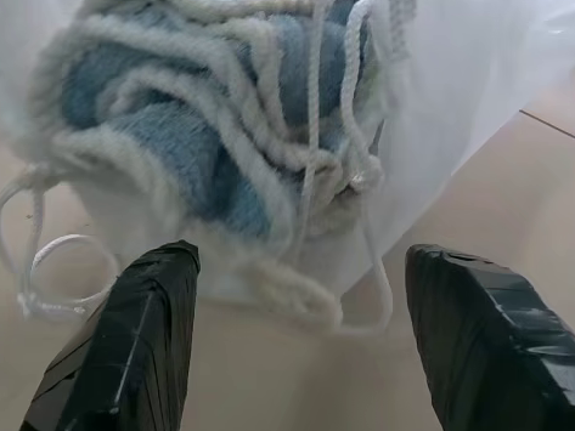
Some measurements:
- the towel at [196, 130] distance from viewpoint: 99 millimetres
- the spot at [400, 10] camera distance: 106 millimetres
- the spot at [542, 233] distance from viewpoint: 189 millimetres
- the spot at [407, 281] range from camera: 104 millimetres
